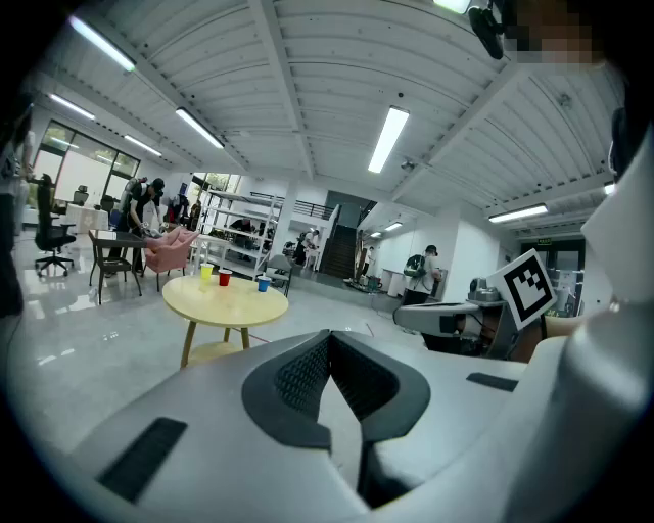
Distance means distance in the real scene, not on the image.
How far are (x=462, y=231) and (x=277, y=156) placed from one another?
453.5cm

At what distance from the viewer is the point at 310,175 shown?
344.8 cm

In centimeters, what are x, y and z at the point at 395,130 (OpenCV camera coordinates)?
(74.0, -143.9, 134.0)

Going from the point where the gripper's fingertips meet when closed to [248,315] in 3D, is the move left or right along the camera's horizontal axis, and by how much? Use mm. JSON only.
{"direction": "left", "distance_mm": 322}

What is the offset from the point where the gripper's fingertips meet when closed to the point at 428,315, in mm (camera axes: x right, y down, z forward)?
(108, 12, 46)

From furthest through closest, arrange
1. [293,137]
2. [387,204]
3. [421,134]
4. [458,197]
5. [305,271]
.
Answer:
1. [305,271]
2. [387,204]
3. [458,197]
4. [293,137]
5. [421,134]

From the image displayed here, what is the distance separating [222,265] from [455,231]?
526.0 centimetres

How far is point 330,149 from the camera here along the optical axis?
2585 millimetres

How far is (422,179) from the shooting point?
2.645m

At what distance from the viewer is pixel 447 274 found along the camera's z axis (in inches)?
110.50

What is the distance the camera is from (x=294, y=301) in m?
2.964

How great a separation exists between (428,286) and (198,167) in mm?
7253

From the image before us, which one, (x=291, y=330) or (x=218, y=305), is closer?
(x=218, y=305)

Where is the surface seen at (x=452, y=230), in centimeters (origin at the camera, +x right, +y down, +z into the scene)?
(275.2, -65.4, 290.2)

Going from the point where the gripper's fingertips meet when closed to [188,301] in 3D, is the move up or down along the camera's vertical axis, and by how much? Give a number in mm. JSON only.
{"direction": "down", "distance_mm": 110}

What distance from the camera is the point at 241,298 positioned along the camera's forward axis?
0.669 meters

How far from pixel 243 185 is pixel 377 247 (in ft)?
25.629

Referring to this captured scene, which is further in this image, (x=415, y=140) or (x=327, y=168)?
(x=327, y=168)

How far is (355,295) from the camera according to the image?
13.063ft

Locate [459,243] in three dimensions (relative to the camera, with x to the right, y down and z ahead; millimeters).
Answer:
(2763, -337, 2712)

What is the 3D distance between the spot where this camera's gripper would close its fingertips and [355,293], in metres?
4.022

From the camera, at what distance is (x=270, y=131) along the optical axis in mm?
2226

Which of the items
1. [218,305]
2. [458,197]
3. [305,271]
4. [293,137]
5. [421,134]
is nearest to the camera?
[218,305]

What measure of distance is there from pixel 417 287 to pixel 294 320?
7.523 ft

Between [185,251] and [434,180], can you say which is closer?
[185,251]

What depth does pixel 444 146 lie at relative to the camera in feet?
4.901

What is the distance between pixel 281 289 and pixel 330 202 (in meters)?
5.011
